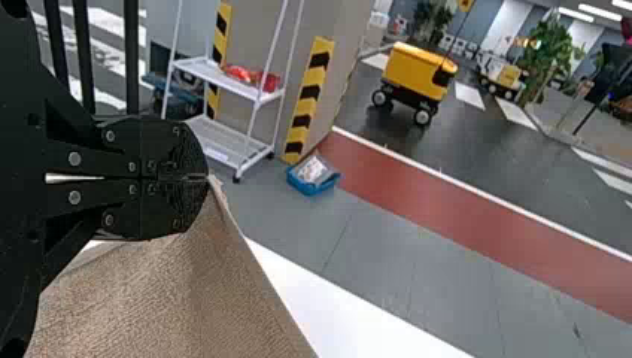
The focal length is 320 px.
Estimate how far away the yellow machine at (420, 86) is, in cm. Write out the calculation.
True size: about 70.3 cm
Edges: (385, 71), (443, 96)
Size in pixels = sqrt((443 - 385)^2 + (96 - 71)^2) = 63 px
Distance from the camera = focal length * true size / size in pixels = 320 * 70.3 / 63 = 357.1 cm
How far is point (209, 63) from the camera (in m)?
1.86
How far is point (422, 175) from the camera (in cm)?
262.2
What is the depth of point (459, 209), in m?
2.30
